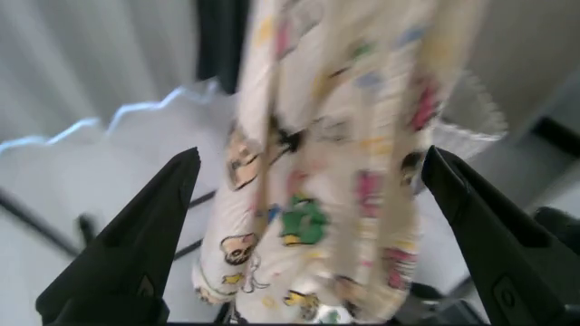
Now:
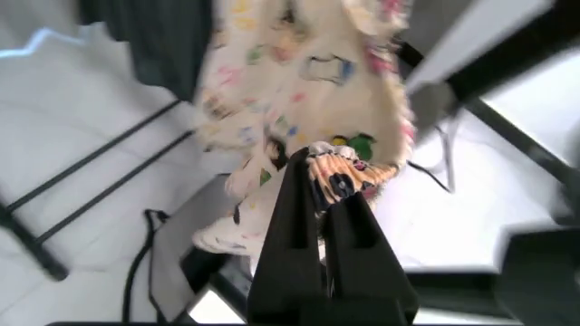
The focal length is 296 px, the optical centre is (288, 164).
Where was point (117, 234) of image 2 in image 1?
[187, 302]
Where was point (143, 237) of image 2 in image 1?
[214, 313]
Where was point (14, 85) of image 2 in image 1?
[142, 132]
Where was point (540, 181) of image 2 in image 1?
out of view
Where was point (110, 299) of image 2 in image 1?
out of view
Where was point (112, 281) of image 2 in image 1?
out of view
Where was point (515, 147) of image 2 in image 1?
out of view
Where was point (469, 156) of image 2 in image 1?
out of view
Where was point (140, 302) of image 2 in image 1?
out of view
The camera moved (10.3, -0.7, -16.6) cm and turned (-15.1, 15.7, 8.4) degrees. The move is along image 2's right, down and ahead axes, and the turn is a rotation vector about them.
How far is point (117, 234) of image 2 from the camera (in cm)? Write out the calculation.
In image 1: (187, 302)
Lens distortion: small
Corrected for the turn = (187, 302) rotated by (15.1, -15.7, -8.4) degrees = (117, 246)
Parallax in y = 246 − 234 = 12 px
Pixels from centre = 246 − 164 = 82 px
Depth = (focal length × move down − pixels from centre × move ahead) ÷ parallax = (296 × (-0.7) − 82 × (-16.6)) ÷ 12 = (-207.2 − (-1361.2)) ÷ 12 = 1154 ÷ 12 = 96.2 cm
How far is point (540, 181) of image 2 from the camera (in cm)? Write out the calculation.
In image 1: out of view, so can't triangulate
Depth by eye ≈ 147.1 cm
